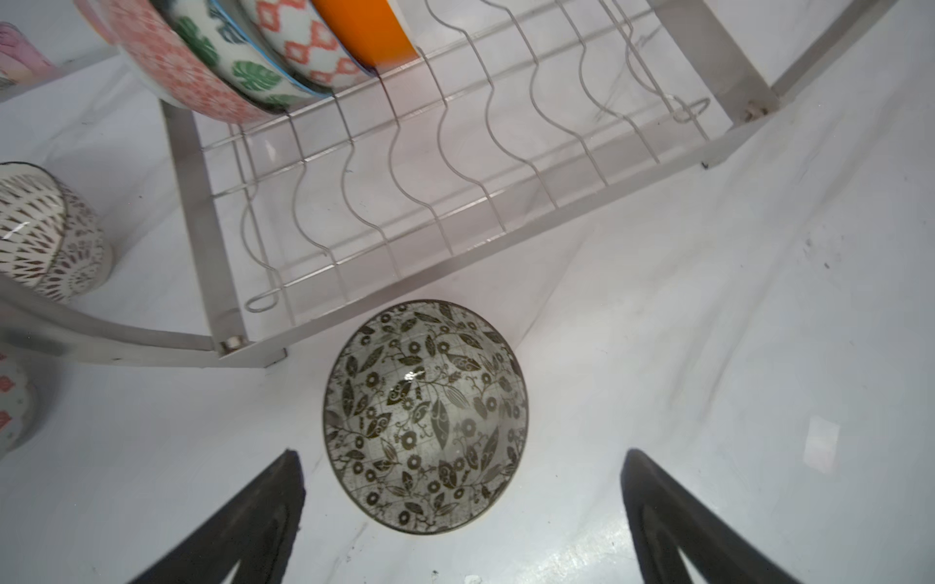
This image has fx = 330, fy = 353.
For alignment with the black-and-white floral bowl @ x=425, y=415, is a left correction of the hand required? Yes.
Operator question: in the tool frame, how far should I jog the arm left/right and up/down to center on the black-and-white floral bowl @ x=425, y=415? 25 millimetres left, then 97 millimetres down.
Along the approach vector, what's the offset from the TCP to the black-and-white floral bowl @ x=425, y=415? 110 millimetres forward.
